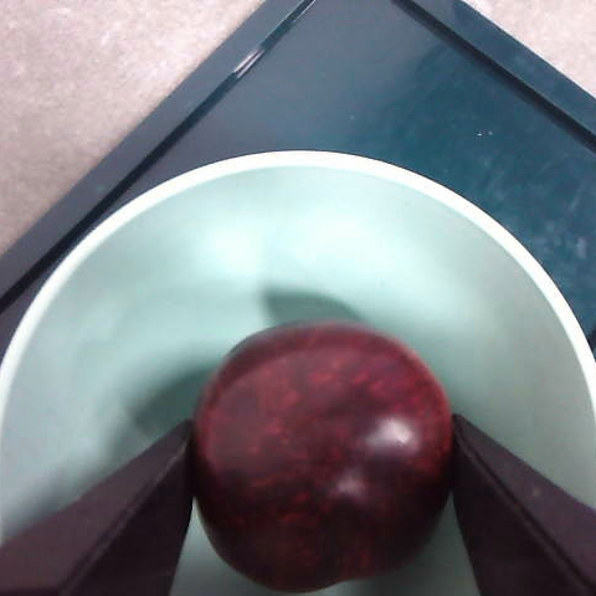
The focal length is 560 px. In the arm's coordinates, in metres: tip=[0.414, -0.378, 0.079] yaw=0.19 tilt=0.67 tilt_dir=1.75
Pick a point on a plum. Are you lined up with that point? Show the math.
Plum: at (324, 451)
Where the gripper would land, going straight down: (329, 434)
Gap right in the image ~ -0.001 m
Gap up in the image ~ -0.005 m
Image right, in the arm's axes = (cos(yaw), sin(yaw)) = (cos(0.19), sin(0.19)) = (0.982, 0.189)
Image up, in the arm's axes = (-sin(yaw), cos(yaw)) = (-0.189, 0.982)
Move = gap right * image right + gap up * image up = -0.001 * (0.982, 0.189) + (-0.005) * (-0.189, 0.982) = (0.000, -0.005) m
New position = tip + move = (0.414, -0.378) + (0.000, -0.005) = (0.414, -0.383) m
Length of the move = sqrt(0.000**2 + (-0.005)**2) = 0.005 m
Lined up (within 0.02 m)? 0.005 < 0.02, so yes
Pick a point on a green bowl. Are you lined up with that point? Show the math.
Green bowl: at (106, 323)
Where the gripper would land, going straight down: (329, 434)
Gap right in the image ~ -0.050 m
Gap up in the image ~ 0.025 m
Image right, in the arm's axes = (cos(yaw), sin(yaw)) = (cos(0.19), sin(0.19)) = (0.982, 0.189)
Image up, in the arm's axes = (-sin(yaw), cos(yaw)) = (-0.189, 0.982)
Move = gap right * image right + gap up * image up = -0.050 * (0.982, 0.189) + 0.025 * (-0.189, 0.982) = (-0.054, 0.015) m
New position = tip + move = (0.414, -0.378) + (-0.054, 0.015) = (0.360, -0.363) m
Length of the move = sqrt((-0.054)**2 + 0.015**2) = 0.056 m
Lined up (within 0.02 m)? 0.056 >= 0.02, so no
